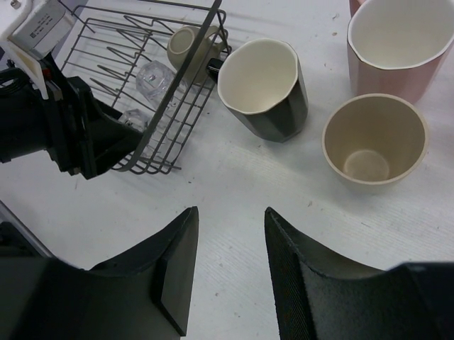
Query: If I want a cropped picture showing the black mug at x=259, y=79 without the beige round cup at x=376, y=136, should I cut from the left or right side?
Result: right
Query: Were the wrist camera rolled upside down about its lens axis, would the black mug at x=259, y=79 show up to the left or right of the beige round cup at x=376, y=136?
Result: right
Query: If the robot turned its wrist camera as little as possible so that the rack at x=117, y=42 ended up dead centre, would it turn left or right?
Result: left
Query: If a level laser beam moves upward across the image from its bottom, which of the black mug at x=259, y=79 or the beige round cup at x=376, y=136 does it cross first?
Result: the beige round cup
